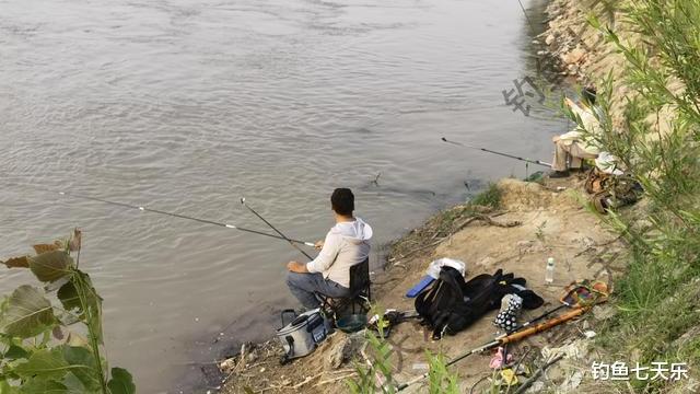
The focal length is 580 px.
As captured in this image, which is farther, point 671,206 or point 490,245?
point 490,245

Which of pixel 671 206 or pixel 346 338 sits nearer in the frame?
pixel 671 206

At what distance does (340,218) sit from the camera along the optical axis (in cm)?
600

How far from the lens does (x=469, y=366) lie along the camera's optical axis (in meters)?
4.84

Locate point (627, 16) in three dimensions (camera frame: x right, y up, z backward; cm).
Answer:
(115, 75, -243)

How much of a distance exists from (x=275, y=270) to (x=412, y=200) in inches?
128

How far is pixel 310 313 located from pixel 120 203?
5.44 metres

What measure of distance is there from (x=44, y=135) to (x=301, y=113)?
5.87 m

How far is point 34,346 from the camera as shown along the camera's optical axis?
2.06 m

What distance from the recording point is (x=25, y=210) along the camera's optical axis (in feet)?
31.6

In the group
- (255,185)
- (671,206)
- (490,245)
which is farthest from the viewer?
(255,185)

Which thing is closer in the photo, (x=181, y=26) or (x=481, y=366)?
(x=481, y=366)

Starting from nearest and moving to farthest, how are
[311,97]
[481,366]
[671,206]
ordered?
[671,206] → [481,366] → [311,97]

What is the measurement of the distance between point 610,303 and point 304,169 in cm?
760

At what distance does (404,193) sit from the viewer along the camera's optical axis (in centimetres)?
1068

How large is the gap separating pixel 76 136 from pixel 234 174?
4088mm

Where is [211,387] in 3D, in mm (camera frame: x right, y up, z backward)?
(-1417, -1955, -5988)

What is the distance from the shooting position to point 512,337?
487 centimetres

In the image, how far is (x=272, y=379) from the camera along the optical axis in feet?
18.8

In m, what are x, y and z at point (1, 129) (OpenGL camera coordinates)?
(-7.57, 1.46, -12.70)

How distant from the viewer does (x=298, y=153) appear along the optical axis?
12.4m

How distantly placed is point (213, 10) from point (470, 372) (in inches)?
982

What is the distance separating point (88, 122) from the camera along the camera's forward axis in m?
13.4
